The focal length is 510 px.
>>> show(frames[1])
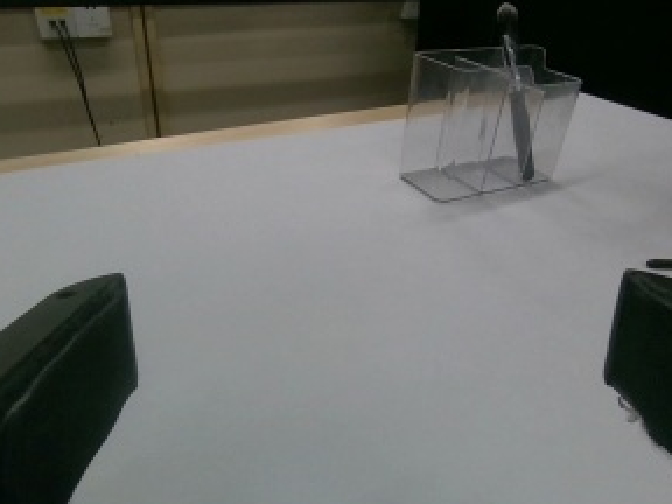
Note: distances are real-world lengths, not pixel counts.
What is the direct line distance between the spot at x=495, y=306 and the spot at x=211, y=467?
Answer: 176 millimeters
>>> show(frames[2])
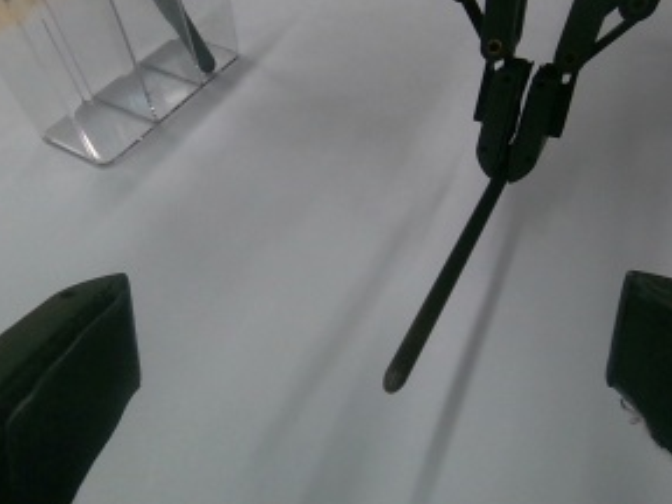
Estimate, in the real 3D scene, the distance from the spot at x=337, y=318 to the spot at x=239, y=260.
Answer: 55 millimeters
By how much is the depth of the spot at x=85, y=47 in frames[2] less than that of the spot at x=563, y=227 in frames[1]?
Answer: 140 millimeters
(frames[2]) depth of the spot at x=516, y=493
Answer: 172 millimeters
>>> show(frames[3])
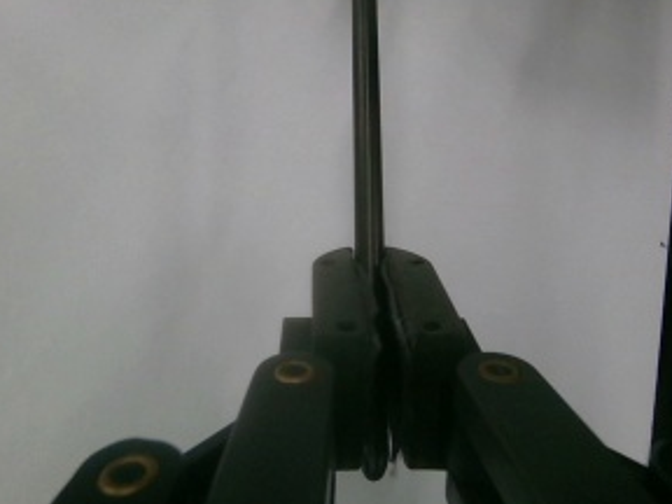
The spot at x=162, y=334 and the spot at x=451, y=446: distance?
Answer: 98 millimeters
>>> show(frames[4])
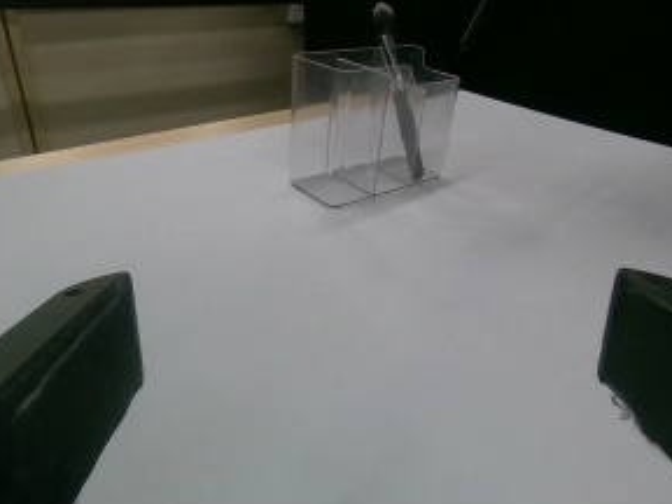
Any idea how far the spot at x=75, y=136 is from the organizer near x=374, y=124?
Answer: 1359 millimeters
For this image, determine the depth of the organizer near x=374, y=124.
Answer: 365 millimeters
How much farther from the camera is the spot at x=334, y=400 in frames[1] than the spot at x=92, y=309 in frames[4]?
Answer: 148 millimeters
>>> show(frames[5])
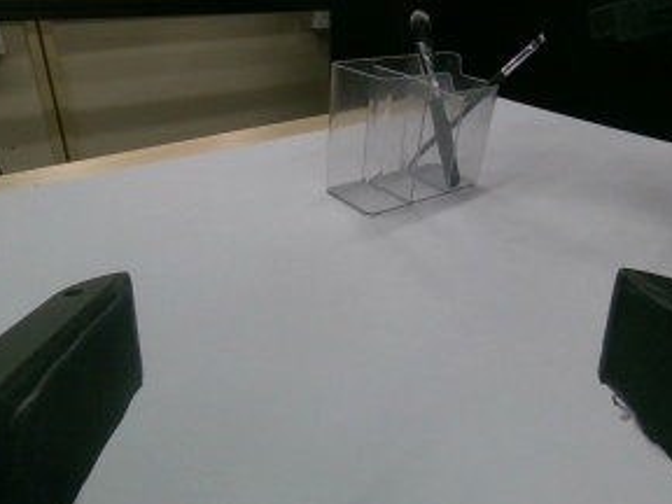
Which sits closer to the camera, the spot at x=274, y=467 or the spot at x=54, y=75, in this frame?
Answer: The spot at x=274, y=467
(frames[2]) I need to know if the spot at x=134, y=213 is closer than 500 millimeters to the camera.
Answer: Yes
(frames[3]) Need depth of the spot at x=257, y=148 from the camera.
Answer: 179 millimeters
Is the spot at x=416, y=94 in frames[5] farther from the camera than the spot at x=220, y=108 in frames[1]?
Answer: No
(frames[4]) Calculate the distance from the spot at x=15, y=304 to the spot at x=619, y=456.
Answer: 292 millimeters
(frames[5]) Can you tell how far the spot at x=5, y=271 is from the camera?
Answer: 289 millimeters
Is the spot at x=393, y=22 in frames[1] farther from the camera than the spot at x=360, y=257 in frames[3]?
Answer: Yes
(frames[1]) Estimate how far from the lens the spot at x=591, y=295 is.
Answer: 304 millimeters
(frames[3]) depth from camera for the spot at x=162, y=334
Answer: 147 millimeters
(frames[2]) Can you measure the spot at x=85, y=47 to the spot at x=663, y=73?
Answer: 327 millimeters
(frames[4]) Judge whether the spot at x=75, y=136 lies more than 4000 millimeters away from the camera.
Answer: No
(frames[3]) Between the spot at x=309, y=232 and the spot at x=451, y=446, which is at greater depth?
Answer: The spot at x=309, y=232
